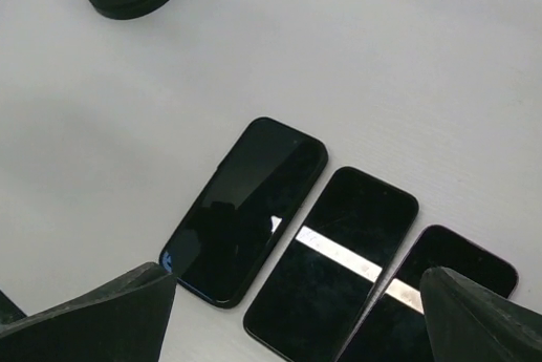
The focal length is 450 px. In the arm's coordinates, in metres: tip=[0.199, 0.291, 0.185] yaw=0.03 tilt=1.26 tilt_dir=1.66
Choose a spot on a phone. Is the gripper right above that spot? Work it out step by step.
Phone: pixel (234, 222)
Spot straight below the gripper: (349, 340)
Error right in the picture ≈ -0.085 m
Error up in the picture ≈ 0.091 m
Picture right, in the arm's axes = (cos(yaw), sin(yaw)) = (cos(0.03), sin(0.03)) = (1.000, 0.030)
Picture up, in the arm's axes = (-sin(yaw), cos(yaw)) = (-0.030, 1.000)
Move = error right * picture right + error up * picture up = -0.085 * (1.000, 0.030) + 0.091 * (-0.030, 1.000) = (-0.088, 0.088) m
Target = tip + move = (0.199, 0.291) + (-0.088, 0.088) = (0.111, 0.379) m
Distance to move = sqrt((-0.088)^2 + 0.088^2) = 0.124 m
Lined up (within 0.02 m)? 0.124 >= 0.02, so no
